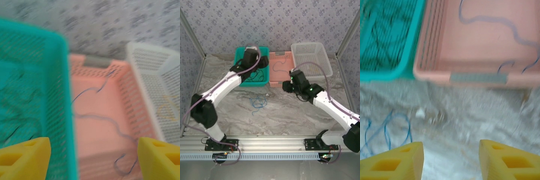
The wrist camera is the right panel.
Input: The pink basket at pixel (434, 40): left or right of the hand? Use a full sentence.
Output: To reach the pink basket at pixel (434, 40), the hand has to go left.
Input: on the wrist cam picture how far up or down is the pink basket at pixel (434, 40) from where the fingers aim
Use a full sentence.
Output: On the wrist cam picture, the pink basket at pixel (434, 40) is away from where the fingers aim, vertically, by 1 inch up.
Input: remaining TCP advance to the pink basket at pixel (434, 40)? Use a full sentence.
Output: For the fingertips to be even with the pink basket at pixel (434, 40), the arm must advance 10 inches.
